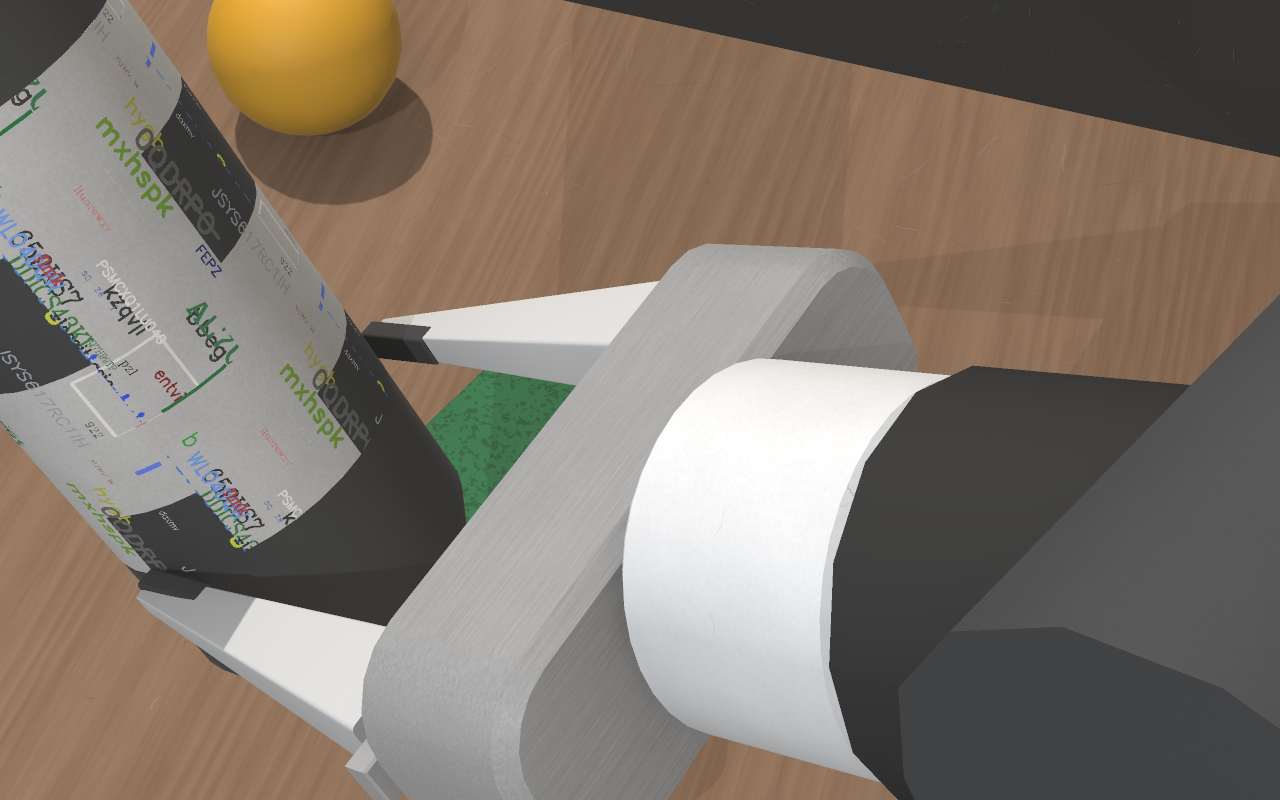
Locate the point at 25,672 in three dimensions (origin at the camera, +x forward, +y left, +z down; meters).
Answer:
(0.623, 0.208, 0.092)

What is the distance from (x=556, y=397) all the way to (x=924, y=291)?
172 millimetres

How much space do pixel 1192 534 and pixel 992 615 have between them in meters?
0.026

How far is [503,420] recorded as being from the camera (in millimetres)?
649

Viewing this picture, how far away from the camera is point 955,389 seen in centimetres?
28.5

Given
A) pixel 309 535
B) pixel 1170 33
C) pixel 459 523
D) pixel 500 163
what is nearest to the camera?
pixel 309 535

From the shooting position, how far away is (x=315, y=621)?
0.362 meters

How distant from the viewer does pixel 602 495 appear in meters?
0.321

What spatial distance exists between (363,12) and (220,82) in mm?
68

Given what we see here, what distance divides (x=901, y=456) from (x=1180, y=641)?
75 mm

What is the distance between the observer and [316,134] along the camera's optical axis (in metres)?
0.768

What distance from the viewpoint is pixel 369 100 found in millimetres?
760

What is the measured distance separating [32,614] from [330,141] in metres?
0.249

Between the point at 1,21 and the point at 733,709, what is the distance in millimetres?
185

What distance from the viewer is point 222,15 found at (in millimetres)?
743

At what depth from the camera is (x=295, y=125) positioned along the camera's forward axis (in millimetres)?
756

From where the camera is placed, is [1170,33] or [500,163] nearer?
[500,163]

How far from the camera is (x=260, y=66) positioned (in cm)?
73.6

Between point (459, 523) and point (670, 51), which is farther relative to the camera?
point (670, 51)

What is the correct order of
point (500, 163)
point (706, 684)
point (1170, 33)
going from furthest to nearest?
point (1170, 33) → point (500, 163) → point (706, 684)

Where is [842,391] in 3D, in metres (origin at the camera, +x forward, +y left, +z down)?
(0.299, -0.033, -0.001)

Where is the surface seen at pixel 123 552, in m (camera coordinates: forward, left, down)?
(0.414, 0.116, 0.034)
